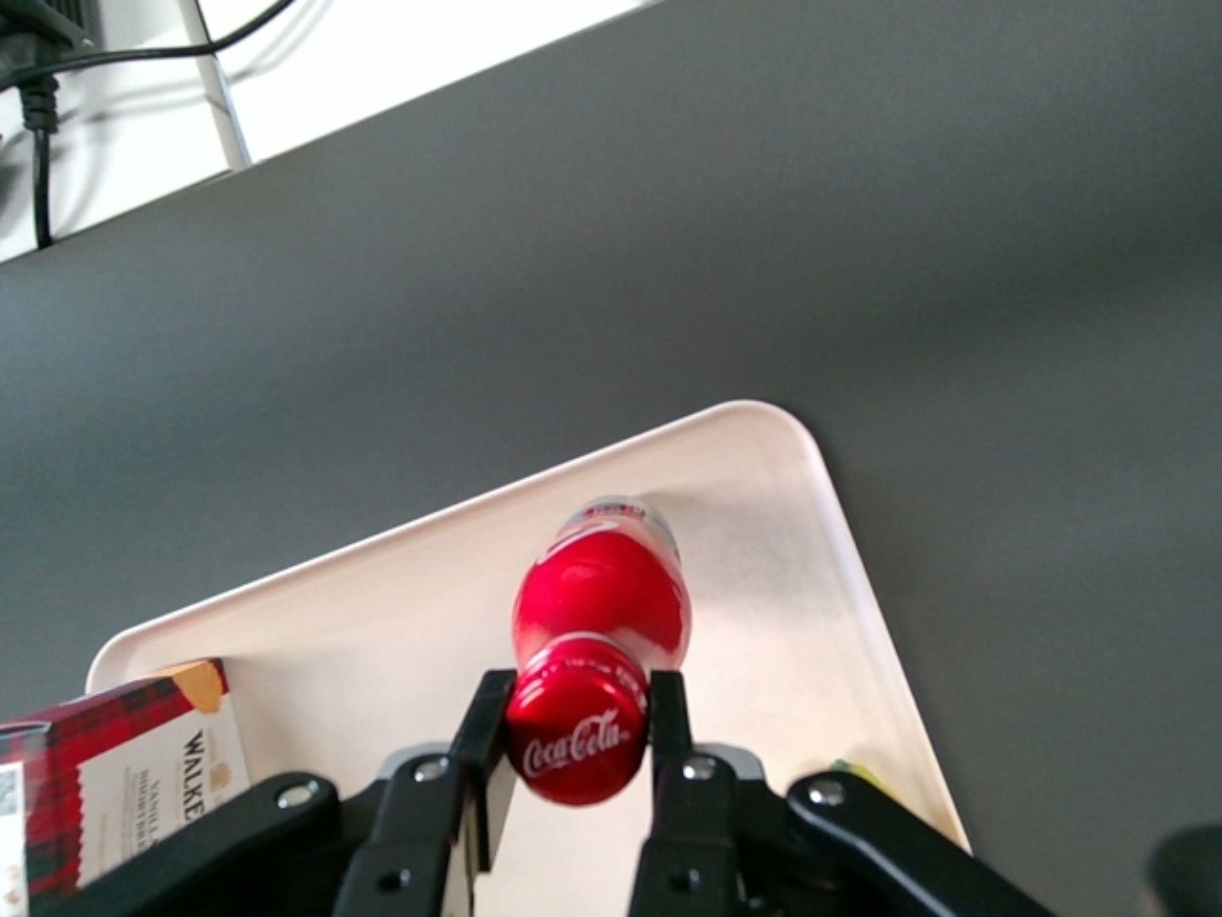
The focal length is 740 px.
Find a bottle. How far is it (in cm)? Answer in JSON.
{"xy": [596, 614], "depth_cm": 17.5}
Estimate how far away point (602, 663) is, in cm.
13.7
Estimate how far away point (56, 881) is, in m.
0.260
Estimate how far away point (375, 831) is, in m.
0.095
